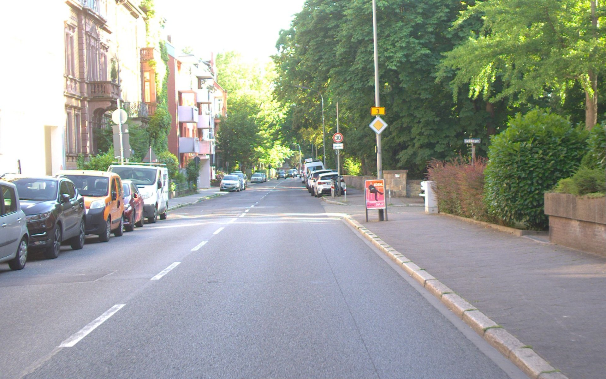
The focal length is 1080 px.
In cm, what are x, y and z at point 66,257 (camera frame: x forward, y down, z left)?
(2100, 139, 456)

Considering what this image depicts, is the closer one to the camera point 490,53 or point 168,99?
point 490,53

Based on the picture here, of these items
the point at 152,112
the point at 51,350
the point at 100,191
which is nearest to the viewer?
the point at 51,350

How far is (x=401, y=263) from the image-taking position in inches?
745

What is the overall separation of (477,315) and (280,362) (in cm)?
319

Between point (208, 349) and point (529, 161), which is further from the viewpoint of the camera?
point (529, 161)

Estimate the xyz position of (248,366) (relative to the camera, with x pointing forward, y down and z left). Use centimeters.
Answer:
(855, 142, 41)

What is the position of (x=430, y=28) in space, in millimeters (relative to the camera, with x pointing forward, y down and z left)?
(54857, -7901, -6601)

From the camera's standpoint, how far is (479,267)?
16.4 metres

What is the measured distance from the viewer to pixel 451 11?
53.6 m

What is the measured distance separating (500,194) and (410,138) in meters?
35.8

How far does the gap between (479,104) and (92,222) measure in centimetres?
3544

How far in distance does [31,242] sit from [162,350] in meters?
10.1

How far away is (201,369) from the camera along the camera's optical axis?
8405 millimetres

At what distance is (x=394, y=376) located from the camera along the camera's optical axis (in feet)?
26.9

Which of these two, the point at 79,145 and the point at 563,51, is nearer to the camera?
the point at 563,51

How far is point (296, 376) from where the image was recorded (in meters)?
8.19

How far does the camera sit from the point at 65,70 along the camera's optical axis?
47.7 meters

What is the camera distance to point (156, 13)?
77.5 meters

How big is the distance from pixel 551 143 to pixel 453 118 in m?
42.9

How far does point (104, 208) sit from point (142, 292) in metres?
12.2

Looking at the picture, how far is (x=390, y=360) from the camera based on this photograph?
8991 mm

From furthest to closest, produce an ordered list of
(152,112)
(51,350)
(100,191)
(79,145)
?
1. (152,112)
2. (79,145)
3. (100,191)
4. (51,350)
